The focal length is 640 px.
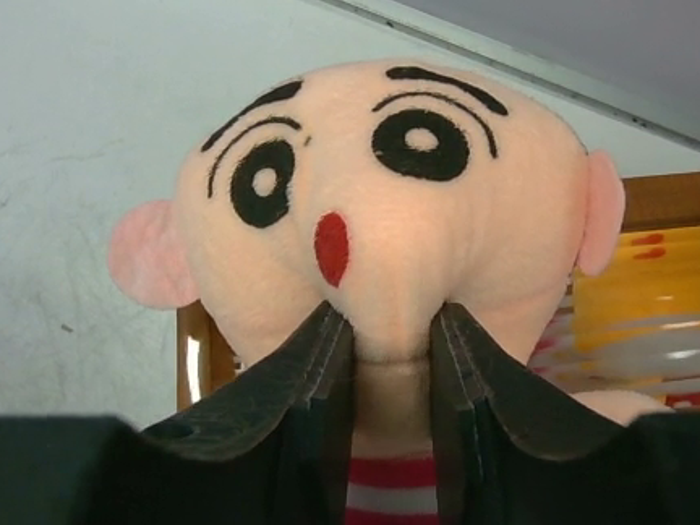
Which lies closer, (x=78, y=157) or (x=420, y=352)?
(x=420, y=352)

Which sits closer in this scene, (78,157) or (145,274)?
(145,274)

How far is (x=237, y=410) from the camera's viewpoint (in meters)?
0.083

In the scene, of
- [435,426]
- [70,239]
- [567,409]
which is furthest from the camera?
[70,239]

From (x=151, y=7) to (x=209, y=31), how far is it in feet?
0.203

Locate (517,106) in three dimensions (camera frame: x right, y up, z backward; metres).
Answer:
(0.042, 0.040, -0.157)

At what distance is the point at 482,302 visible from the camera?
0.481 ft

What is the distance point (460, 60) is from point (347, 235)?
1.611 feet

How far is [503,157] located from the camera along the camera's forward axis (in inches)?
5.67

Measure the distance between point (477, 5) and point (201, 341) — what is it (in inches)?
18.44

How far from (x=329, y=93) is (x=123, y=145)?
447 mm

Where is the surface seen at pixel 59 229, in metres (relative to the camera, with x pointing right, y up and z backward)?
(-0.239, 0.028, -0.540)

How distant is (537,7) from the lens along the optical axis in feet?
1.735

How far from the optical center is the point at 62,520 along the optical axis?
34 mm

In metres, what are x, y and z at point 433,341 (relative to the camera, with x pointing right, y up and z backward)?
(0.016, -0.015, -0.123)

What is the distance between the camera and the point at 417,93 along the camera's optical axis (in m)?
0.152

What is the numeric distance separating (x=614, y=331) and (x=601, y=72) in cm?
36.2

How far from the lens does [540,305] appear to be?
0.510 feet

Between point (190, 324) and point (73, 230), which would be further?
point (73, 230)

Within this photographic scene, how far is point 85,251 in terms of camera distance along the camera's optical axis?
1.754ft

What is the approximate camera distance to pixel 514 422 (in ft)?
0.247

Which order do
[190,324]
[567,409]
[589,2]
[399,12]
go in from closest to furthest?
[567,409] < [190,324] < [589,2] < [399,12]

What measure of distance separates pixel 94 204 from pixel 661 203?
17.96 inches
